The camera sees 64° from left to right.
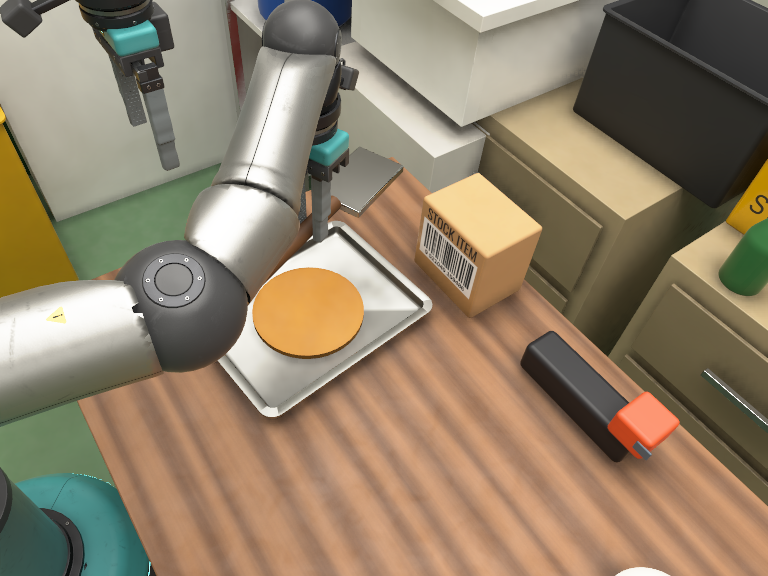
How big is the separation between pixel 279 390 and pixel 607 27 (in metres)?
0.903

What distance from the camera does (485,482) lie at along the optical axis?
70.9 cm

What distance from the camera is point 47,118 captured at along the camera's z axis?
174.3 cm

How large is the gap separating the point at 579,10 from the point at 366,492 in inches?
40.05

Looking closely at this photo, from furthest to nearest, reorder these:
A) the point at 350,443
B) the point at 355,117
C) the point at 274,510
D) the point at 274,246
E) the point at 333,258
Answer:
the point at 355,117 > the point at 333,258 > the point at 350,443 > the point at 274,510 > the point at 274,246

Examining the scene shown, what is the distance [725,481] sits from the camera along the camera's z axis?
728mm

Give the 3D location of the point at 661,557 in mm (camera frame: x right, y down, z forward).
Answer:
(300, 292, 668)

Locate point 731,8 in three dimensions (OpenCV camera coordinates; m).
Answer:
(0.684, -0.550, 1.215)

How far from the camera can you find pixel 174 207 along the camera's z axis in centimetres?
205.9

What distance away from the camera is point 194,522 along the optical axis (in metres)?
0.660

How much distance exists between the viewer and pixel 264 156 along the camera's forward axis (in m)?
0.450

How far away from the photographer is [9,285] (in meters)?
1.417

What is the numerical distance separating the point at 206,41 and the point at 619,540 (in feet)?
5.792

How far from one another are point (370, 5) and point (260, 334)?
0.850 m

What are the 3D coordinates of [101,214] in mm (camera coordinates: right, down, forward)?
(-923, -240, 2017)

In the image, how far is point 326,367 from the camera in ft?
2.590

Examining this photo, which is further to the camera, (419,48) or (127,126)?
(127,126)

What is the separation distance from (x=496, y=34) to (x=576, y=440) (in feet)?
2.429

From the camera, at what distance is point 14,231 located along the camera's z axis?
1.334 metres

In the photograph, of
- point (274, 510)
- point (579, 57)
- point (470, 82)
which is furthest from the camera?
point (579, 57)

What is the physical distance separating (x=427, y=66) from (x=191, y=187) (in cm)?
116.1

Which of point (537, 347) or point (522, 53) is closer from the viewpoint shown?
point (537, 347)

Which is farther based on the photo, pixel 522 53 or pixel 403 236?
pixel 522 53
